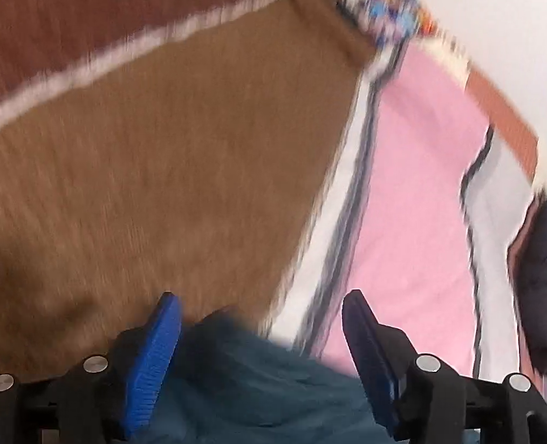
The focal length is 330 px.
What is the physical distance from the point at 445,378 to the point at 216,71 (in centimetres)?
39.1

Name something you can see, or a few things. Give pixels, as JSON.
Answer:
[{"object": "large teal padded garment", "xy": [279, 436]}]

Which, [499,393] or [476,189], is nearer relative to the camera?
[499,393]

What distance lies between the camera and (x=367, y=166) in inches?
18.79

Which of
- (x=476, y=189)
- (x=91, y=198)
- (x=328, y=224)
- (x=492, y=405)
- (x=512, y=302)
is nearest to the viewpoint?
(x=492, y=405)

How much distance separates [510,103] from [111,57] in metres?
1.432

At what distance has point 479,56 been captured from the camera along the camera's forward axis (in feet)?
3.350

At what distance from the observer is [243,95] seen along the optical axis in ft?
1.245

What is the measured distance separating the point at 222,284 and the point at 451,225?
1.750ft

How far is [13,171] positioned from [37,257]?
0.220 ft

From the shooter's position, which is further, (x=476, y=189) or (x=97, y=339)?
(x=476, y=189)

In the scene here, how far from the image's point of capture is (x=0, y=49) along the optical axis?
199 millimetres

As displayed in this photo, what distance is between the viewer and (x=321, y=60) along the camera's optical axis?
60.3cm

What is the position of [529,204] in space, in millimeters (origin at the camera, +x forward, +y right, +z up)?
(941, 918, 59)

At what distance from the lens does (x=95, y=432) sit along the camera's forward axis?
0.052m

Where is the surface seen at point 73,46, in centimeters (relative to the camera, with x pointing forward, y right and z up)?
(25.5, -19.7, 17.4)

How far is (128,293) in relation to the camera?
0.663ft

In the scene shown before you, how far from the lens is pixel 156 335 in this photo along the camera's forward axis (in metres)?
0.091
